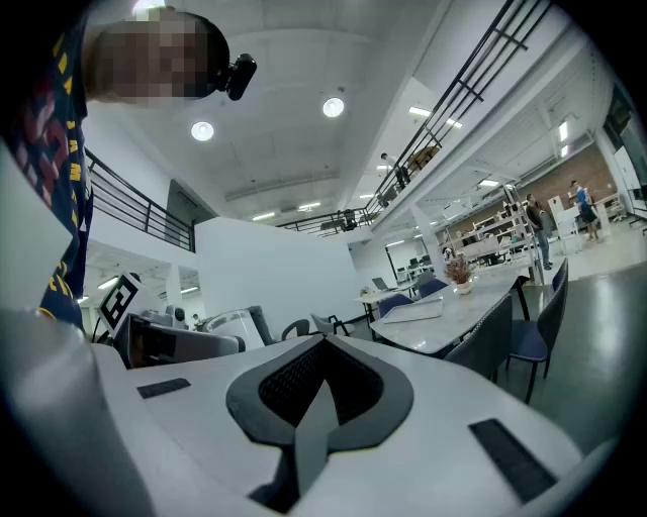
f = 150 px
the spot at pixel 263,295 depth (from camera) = 334 centimetres.
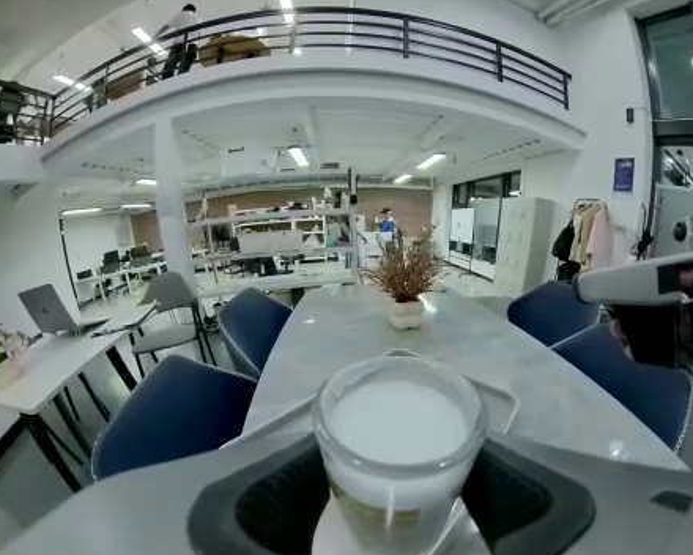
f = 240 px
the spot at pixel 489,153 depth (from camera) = 421 centimetres.
